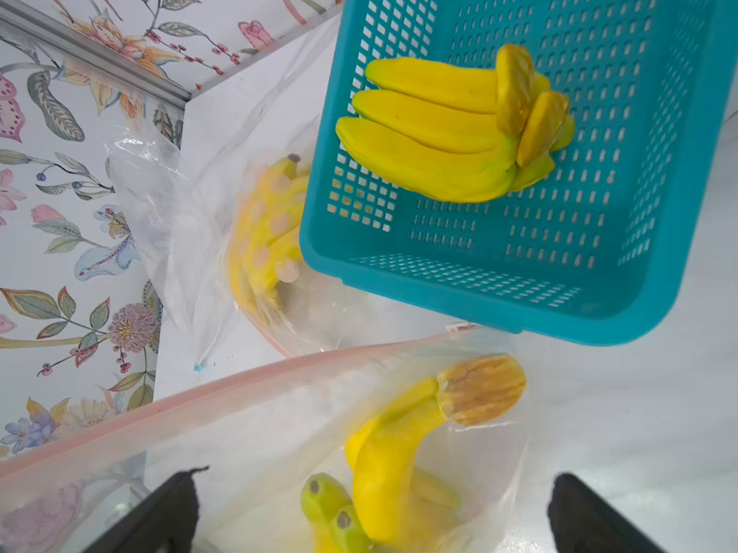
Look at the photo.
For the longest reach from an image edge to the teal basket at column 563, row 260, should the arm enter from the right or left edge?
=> Left.
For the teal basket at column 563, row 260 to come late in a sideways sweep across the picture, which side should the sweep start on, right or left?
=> Left.
